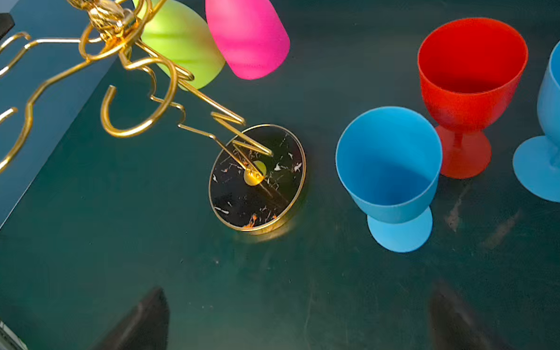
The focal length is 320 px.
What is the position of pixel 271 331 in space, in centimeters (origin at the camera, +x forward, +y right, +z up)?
(41.1, -0.9, -16.8)

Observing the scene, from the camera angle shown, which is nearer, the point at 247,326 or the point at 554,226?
the point at 554,226

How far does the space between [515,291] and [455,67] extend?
218 millimetres

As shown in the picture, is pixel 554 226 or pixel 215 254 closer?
pixel 554 226

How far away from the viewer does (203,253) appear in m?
0.486

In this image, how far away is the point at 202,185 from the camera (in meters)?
0.533

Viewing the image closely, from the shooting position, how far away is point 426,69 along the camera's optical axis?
0.292 meters

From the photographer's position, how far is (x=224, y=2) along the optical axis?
0.314m

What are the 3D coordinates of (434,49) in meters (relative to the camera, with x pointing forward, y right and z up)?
(0.290, 0.151, 0.114)

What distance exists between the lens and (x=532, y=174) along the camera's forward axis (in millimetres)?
356

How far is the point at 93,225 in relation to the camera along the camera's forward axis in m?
0.593

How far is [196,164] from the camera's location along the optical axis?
1.826ft

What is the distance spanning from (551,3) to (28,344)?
0.917m

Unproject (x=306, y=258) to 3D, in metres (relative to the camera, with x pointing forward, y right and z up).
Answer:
(0.425, 0.035, -0.095)

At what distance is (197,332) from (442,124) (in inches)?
14.93

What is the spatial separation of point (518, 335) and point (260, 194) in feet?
1.024

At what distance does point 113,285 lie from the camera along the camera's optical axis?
1.725 feet

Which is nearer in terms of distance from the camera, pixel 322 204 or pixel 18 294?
pixel 322 204

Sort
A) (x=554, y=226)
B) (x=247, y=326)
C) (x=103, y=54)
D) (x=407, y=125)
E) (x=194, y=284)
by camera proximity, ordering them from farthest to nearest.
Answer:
(x=194, y=284) > (x=247, y=326) > (x=554, y=226) > (x=407, y=125) > (x=103, y=54)

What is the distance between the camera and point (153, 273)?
1.660 ft

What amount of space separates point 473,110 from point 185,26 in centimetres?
31.9

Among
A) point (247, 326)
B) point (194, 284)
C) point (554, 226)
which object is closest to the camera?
point (554, 226)

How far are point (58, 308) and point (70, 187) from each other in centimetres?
21.6
